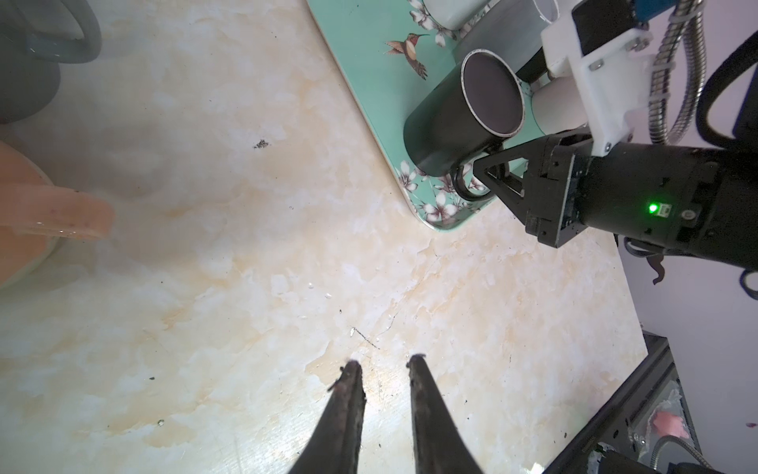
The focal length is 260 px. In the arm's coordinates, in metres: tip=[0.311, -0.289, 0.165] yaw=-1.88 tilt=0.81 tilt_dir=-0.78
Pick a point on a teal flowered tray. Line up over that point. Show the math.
Teal flowered tray: at (359, 25)
Going straight down, the gripper lands at: (381, 378)
Gap right in the picture ~ 0.039 m, ignoring height (the point only appears left of the landing spot because of the viewpoint)
Gap up in the picture ~ 0.308 m
Picture right, in the arm's axes = (cos(yaw), sin(yaw)) = (cos(-1.88), sin(-1.88)) = (-0.304, -0.953)
Picture up, in the arm's axes = (-sin(yaw), cos(yaw)) = (0.953, -0.304)
Move = gap right * picture right + gap up * picture up = 0.039 * (-0.304, -0.953) + 0.308 * (0.953, -0.304) = (0.282, -0.131) m
Goal = tip + move = (0.311, -0.289) + (0.282, -0.131) = (0.593, -0.420) m
Length of the move = sqrt(0.282**2 + (-0.131)**2) = 0.311 m
Lined up before moving (within 0.02 m)? 0.311 >= 0.02, so no
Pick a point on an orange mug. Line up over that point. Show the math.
Orange mug: at (72, 219)
Going straight down, the gripper lands at: (381, 378)
Gap right in the picture ~ -0.119 m
Gap up in the picture ~ 0.058 m
Picture right, in the arm's axes = (cos(yaw), sin(yaw)) = (cos(-1.88), sin(-1.88)) = (-0.304, -0.953)
Picture up, in the arm's axes = (-sin(yaw), cos(yaw)) = (0.953, -0.304)
Move = gap right * picture right + gap up * picture up = -0.119 * (-0.304, -0.953) + 0.058 * (0.953, -0.304) = (0.091, 0.096) m
Goal = tip + move = (0.311, -0.289) + (0.091, 0.096) = (0.402, -0.193) m
Length of the move = sqrt(0.091**2 + 0.096**2) = 0.132 m
Lined up before moving (within 0.02 m)? 0.132 >= 0.02, so no
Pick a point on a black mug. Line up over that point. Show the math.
Black mug: at (469, 114)
Going straight down, the gripper lands at: (381, 378)
Gap right in the picture ~ 0.109 m
Gap up in the picture ~ 0.167 m
Picture right, in the arm's axes = (cos(yaw), sin(yaw)) = (cos(-1.88), sin(-1.88)) = (-0.304, -0.953)
Picture up, in the arm's axes = (-sin(yaw), cos(yaw)) = (0.953, -0.304)
Move = gap right * picture right + gap up * picture up = 0.109 * (-0.304, -0.953) + 0.167 * (0.953, -0.304) = (0.126, -0.155) m
Goal = tip + move = (0.311, -0.289) + (0.126, -0.155) = (0.437, -0.444) m
Length of the move = sqrt(0.126**2 + (-0.155)**2) = 0.200 m
Lined up before moving (within 0.02 m)? 0.200 >= 0.02, so no
